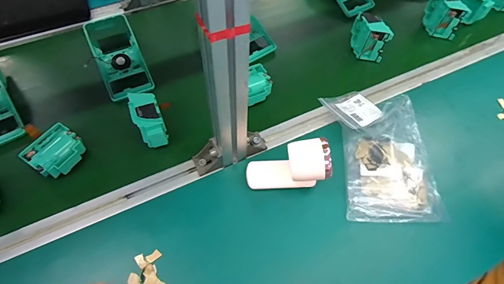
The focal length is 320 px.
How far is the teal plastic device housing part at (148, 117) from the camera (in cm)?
52.0
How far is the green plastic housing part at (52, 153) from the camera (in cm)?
50.7
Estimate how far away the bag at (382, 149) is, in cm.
51.4
